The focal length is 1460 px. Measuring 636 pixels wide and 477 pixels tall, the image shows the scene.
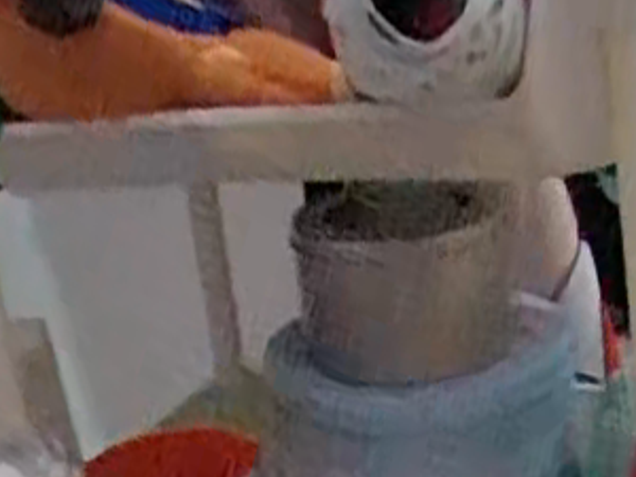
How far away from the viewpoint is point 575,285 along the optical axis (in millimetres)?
622

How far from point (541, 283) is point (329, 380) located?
4.42 inches

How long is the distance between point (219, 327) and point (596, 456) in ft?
0.953

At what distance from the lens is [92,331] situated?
885 mm

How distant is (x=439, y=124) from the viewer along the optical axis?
443 millimetres

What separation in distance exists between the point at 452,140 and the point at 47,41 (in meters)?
0.145

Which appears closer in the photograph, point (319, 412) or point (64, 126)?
point (64, 126)

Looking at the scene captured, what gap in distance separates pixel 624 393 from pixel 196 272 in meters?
0.314

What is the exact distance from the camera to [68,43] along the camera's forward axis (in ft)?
1.626

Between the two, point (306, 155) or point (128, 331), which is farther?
point (128, 331)

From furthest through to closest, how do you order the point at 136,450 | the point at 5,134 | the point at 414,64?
the point at 136,450, the point at 5,134, the point at 414,64

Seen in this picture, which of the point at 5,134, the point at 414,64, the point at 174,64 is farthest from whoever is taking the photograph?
the point at 5,134

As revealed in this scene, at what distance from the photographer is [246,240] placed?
0.719 meters

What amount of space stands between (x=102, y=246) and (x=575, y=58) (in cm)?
41.6

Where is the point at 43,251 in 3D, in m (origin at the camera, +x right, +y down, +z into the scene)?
(-0.161, 0.007, 0.866)

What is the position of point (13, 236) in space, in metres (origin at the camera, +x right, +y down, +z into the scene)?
(-0.180, -0.001, 0.877)

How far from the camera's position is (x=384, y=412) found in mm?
574

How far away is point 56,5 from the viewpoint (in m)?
0.491

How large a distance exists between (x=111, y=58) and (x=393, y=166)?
0.101 meters

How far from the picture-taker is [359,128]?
46.4 cm

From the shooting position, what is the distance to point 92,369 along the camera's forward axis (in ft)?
2.989

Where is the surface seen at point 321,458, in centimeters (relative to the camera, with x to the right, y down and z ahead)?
(0.1, 8.9, 58.9)

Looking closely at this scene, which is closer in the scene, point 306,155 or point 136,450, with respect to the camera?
point 306,155
